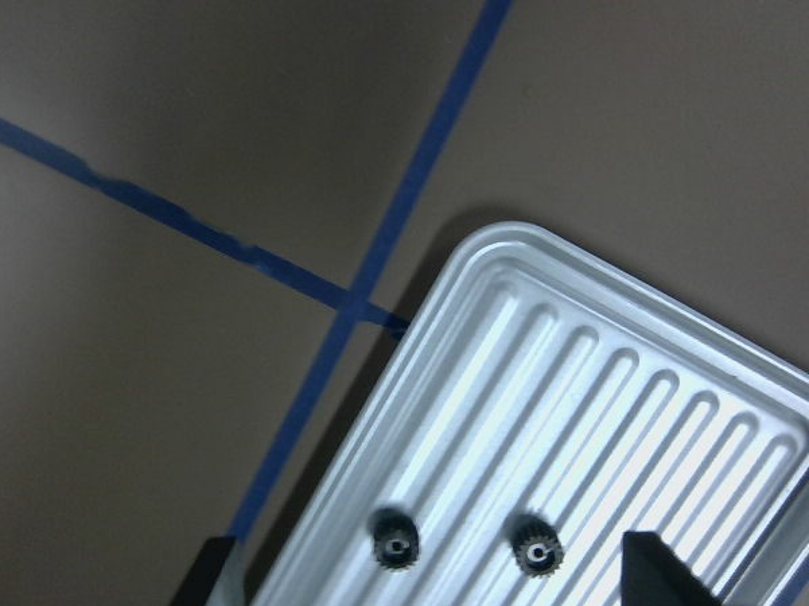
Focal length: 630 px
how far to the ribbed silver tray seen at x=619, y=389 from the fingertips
Around 15.2cm, I'd say.
